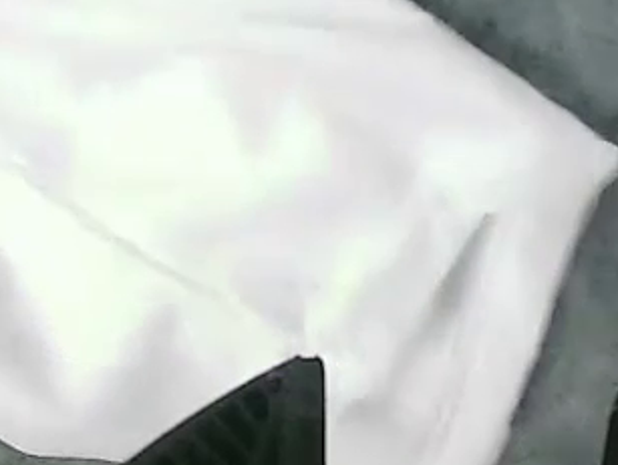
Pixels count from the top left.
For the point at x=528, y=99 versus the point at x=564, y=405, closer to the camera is the point at x=528, y=99.
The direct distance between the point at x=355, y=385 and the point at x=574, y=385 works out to 5.7 centimetres.
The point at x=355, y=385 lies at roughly 22.3 centimetres from the camera.
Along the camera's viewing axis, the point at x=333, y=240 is 21.2 centimetres out.
